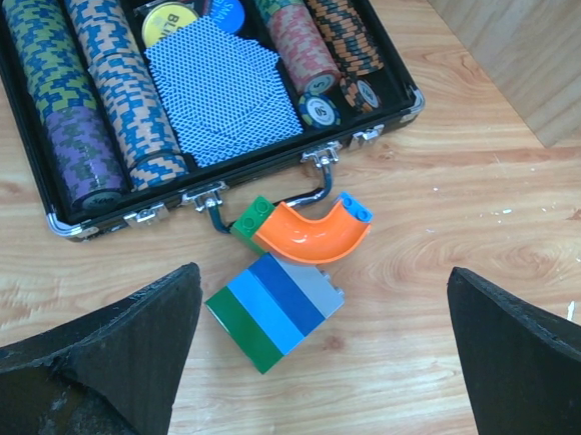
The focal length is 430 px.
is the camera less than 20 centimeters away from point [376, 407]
No.
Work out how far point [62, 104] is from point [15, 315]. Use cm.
15.2 centimeters.
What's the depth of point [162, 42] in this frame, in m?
0.359 meters.
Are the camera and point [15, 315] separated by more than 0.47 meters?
No.
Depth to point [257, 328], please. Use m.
0.301 meters.
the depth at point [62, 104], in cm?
31.7 centimeters.
